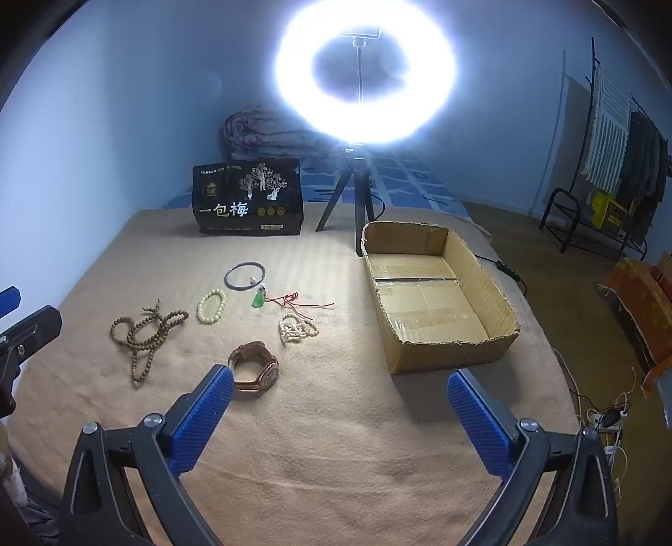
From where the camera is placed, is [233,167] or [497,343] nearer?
[497,343]

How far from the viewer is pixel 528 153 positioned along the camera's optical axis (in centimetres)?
132.3

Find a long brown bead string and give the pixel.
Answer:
(145, 332)

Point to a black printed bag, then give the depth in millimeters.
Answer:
(248, 198), 470 millimeters

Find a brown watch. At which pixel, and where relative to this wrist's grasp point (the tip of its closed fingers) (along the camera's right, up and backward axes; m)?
[254, 372], offset (-0.099, -0.057, -0.152)

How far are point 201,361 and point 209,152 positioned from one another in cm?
105.2

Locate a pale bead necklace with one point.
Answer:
(296, 329)

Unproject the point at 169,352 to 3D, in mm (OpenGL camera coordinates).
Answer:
(-228, -82, -287)

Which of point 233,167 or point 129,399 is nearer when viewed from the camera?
point 129,399

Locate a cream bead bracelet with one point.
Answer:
(212,305)

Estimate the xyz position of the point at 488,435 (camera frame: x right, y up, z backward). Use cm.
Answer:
(5.1, -4.8, -6.6)

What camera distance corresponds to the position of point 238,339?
313mm

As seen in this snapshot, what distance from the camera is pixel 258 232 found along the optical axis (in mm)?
506

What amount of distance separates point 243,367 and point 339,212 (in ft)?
1.428

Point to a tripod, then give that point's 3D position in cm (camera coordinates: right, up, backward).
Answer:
(360, 189), at (4.0, 18.4, -43.7)

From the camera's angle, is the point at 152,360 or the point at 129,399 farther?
the point at 152,360

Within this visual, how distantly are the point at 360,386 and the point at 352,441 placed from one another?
65mm

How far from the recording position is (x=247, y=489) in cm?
18.2

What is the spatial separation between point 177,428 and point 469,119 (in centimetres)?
194.1

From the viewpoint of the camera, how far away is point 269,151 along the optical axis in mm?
1049

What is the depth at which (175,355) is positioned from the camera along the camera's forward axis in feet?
0.934

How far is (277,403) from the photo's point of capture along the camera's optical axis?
0.255 m

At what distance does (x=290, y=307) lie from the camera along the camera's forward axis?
1.188 ft
